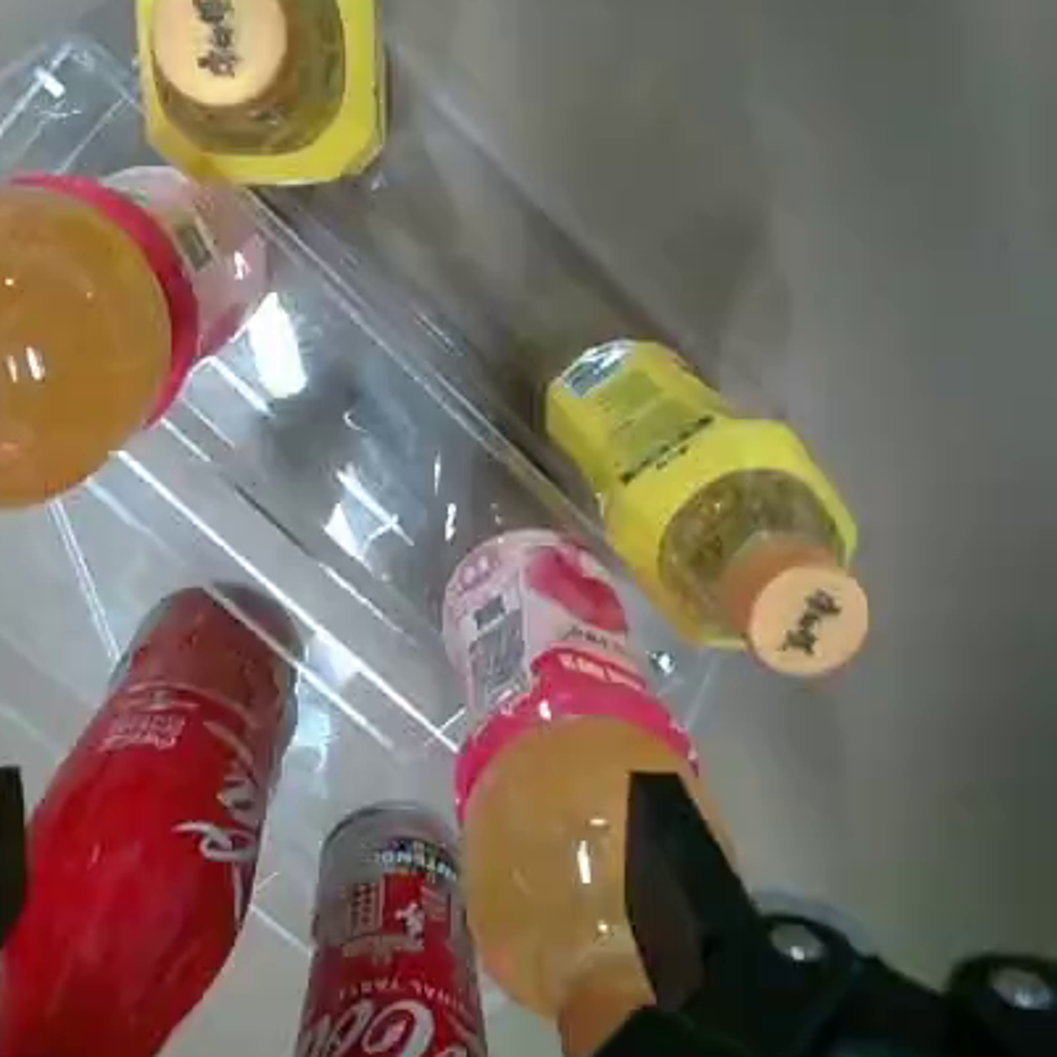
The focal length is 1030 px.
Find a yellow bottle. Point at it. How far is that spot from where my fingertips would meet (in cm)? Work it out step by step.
Where the fingertips would meet: at (332, 786), depth ~ 15.6 cm
Yellow bottle: at (731, 525), depth ~ 26.8 cm
Ahead = object depth - fingertip depth = 26.8 - 15.6 = 11.2 cm
Right of the fingertips ~ 9.9 cm
Down from the fingertips ~ -3.2 cm
Distance = sqrt(ahead**2 + right**2 + down**2) = sqrt(11.2**2 + 9.9**2 + (-3.2)**2) = 15.3 cm
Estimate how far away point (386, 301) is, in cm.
43.7
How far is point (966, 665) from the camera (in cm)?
48.0
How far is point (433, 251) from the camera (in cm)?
43.1
